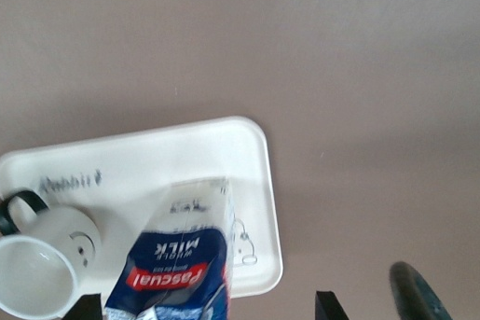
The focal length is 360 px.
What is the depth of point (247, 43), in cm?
36.5
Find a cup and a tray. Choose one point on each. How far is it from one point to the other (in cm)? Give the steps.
Cup: pixel (32, 270), depth ≈ 37.5 cm
Tray: pixel (115, 176), depth ≈ 40.1 cm
Gap in the image plane ≈ 12.6 cm
Depth gap = 40.1 − 37.5 = 2.6 cm
Distance = √(gap in the image plane² + depth gap²) = √(12.6² + 2.6²) = 12.9 cm
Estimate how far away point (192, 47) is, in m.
0.367
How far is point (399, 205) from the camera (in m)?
0.422
